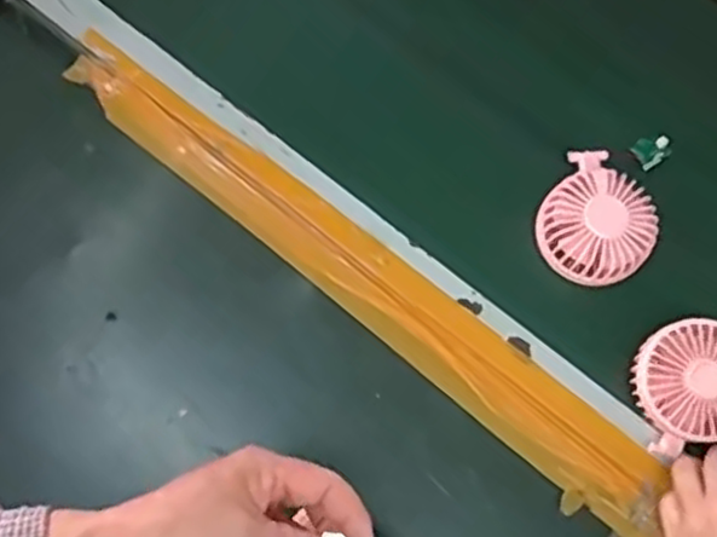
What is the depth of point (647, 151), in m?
0.680
